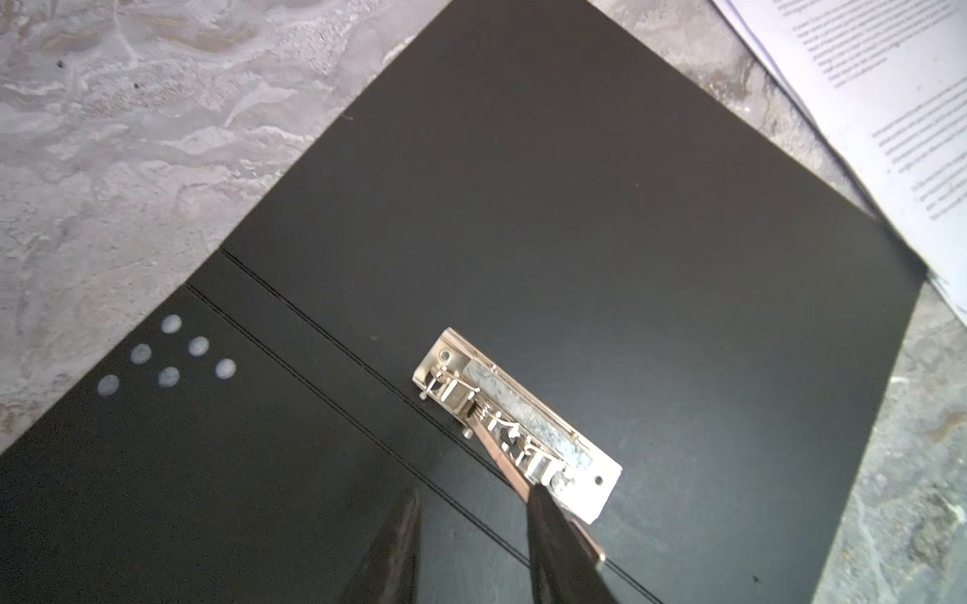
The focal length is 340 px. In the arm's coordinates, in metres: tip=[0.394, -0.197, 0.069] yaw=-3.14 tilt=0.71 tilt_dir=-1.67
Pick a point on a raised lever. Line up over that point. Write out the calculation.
Raised lever: at (505, 466)
Going straight down, the gripper lands at: (458, 468)
Offset right in the picture ≈ 0.016 m
Offset up in the picture ≈ 0.005 m
Picture right, in the arm's axes = (cos(yaw), sin(yaw)) = (cos(-3.14), sin(-3.14)) = (-1.000, -0.002)
Picture up, in the arm's axes = (-sin(yaw), cos(yaw)) = (0.002, -1.000)
Move = offset right · picture right + offset up · picture up = 0.016 · (-1.000, -0.002) + 0.005 · (0.002, -1.000) = (-0.016, -0.005) m
Goal = tip + move = (0.394, -0.197) + (-0.016, -0.005) = (0.378, -0.202) m
Length of the move = √((-0.016)² + (-0.005)²) = 0.017 m
Lined up before the move (within 0.02 m)? 0.017 < 0.02, so yes
